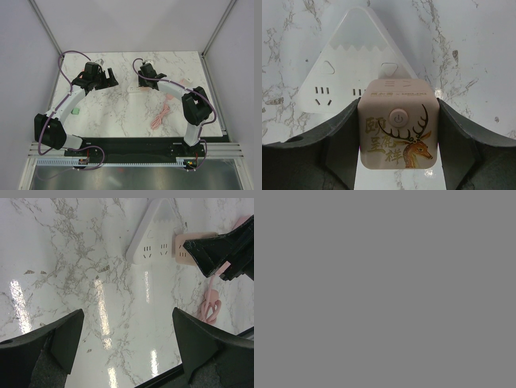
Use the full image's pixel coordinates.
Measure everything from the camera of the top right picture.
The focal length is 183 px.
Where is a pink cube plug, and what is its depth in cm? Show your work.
Location: (398, 129)
Endpoints: (359, 124), (437, 124)
Span in pixels = 437 - 359 = 78 px
Real span ≈ 5.2 cm
Depth = focal length * real span / span in pixels = 183 * 5.2 / 78 = 12.2 cm
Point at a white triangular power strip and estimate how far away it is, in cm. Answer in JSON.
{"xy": [347, 59], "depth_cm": 18.4}
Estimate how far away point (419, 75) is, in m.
0.22
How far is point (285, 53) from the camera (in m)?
0.23
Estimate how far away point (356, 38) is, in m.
0.18
